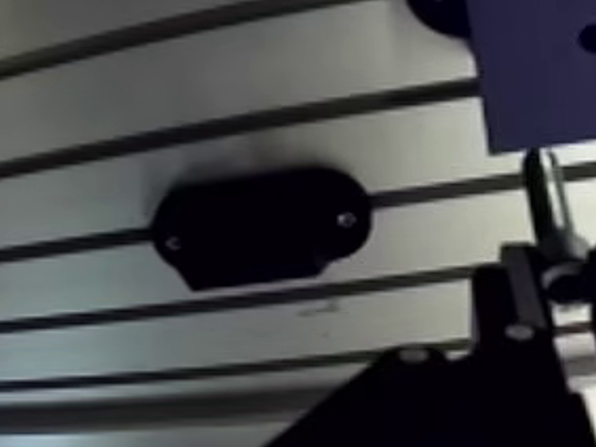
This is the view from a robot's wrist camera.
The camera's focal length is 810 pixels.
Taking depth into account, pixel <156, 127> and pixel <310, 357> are 15.9 centimetres apart.
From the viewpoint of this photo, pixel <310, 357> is 43.7 centimetres away.
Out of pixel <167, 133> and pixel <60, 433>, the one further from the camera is pixel <60, 433>.
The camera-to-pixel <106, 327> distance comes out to 43.6 centimetres.
